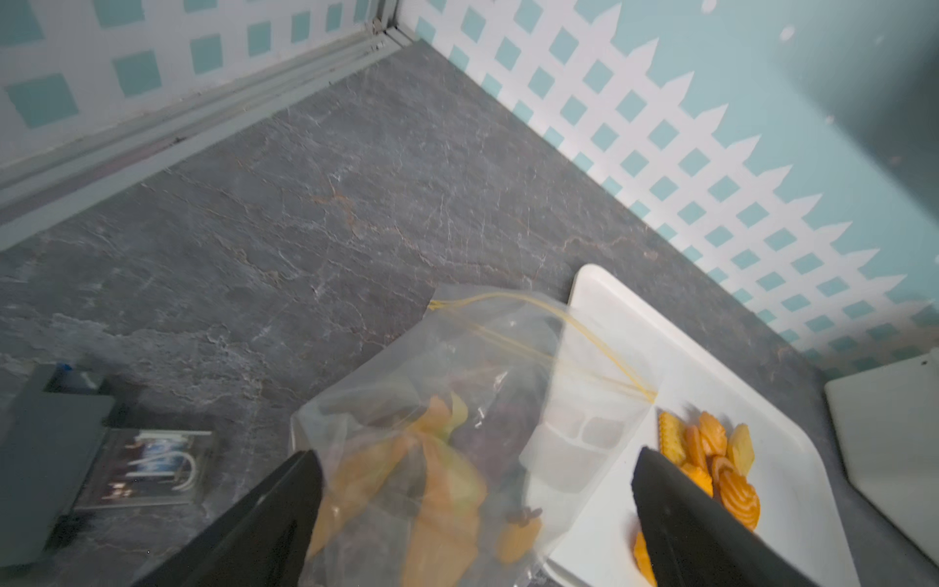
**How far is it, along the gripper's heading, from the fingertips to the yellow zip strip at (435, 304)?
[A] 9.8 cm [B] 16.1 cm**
[B]

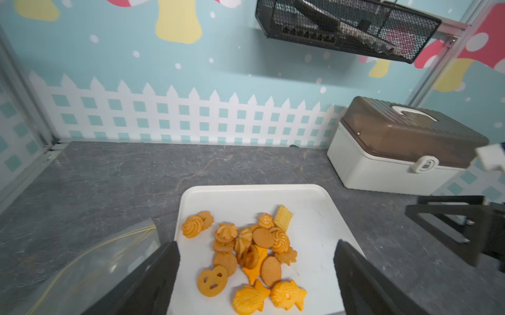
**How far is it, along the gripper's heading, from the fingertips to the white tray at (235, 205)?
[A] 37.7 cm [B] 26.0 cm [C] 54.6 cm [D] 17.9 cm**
[B]

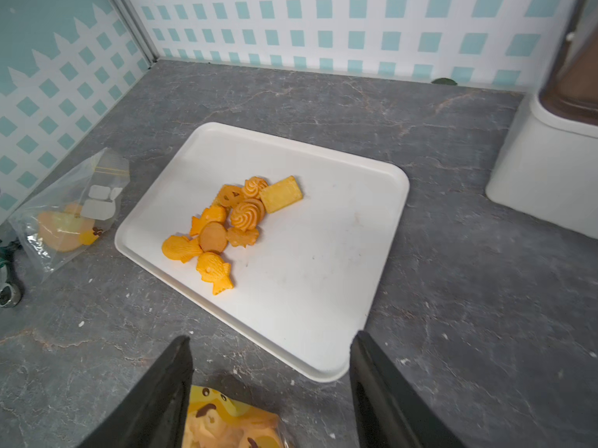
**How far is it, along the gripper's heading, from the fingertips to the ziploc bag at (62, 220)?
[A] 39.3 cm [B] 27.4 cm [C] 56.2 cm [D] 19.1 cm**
[B]

